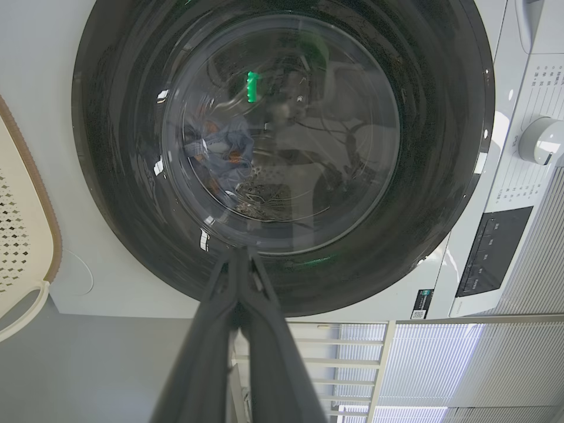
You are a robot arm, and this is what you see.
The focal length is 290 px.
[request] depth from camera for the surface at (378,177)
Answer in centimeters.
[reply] 36.4 centimeters
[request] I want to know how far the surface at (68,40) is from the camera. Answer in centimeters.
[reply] 28.4 centimeters
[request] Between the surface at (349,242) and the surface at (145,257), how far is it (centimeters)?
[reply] 27.5 centimeters
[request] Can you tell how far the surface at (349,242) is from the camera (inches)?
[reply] 15.4 inches
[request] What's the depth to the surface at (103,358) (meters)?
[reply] 0.660 meters
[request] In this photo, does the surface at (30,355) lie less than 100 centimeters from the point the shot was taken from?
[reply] yes
